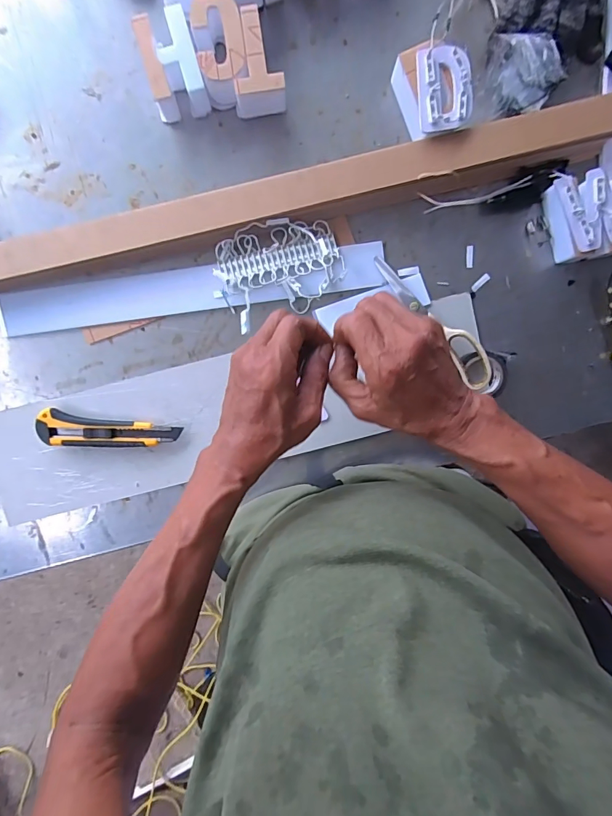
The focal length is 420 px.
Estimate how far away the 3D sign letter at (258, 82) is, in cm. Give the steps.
Edge pixels: (254, 5), (261, 117)
Real size ≈ 12.0 cm
Apparent size = √((261 − 254)² + (117 − 5)²) = 112 px
Depth = focal length × real size ÷ apparent size = 420 × 12.0 ÷ 112 = 45.0 cm
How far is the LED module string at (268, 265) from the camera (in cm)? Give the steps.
Edge pixels: (220, 292), (339, 249)
Real size ≈ 14.5 cm
Apparent size = √((339 − 220)² + (292 − 249)²) = 127 px
Depth = focal length × real size ÷ apparent size = 420 × 14.5 ÷ 127 = 48.0 cm
